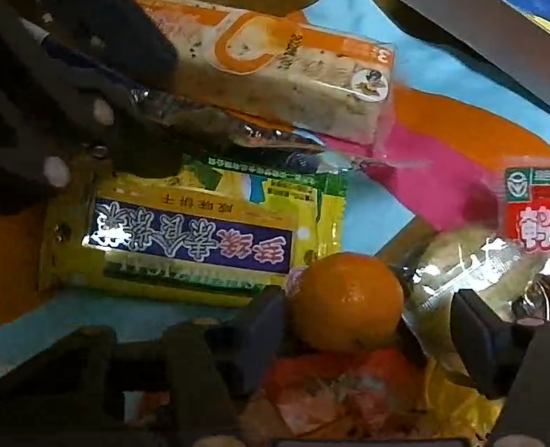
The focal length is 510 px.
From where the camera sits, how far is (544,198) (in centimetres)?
17.0

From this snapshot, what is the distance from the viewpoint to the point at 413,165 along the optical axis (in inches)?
8.18

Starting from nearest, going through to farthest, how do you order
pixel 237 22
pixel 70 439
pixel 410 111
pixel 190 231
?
pixel 70 439 < pixel 190 231 < pixel 237 22 < pixel 410 111

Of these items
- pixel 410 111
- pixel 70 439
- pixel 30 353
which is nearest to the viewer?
pixel 70 439

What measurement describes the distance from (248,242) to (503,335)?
94 mm

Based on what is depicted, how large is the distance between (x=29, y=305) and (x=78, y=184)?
0.139 feet

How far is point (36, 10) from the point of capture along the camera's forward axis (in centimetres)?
19.6

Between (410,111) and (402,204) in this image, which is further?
(410,111)

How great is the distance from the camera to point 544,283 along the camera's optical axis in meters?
0.171

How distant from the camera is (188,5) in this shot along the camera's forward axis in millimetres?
204

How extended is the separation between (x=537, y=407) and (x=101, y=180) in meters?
0.138

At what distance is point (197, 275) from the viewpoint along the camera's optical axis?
16.6 cm

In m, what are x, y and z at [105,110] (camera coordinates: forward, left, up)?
(0.124, 0.044, 0.028)

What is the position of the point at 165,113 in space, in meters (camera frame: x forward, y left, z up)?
(0.161, 0.036, 0.034)

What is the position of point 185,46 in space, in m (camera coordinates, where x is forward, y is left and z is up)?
(0.194, 0.037, 0.069)

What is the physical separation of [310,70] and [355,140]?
33 millimetres

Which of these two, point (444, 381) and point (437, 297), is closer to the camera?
point (444, 381)

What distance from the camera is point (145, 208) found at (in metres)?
0.162

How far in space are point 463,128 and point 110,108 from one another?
0.535 feet

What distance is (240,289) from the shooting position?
0.171 meters

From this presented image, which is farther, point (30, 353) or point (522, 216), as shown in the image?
point (522, 216)

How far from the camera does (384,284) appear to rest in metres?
0.163

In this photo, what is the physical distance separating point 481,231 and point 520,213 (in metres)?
0.017
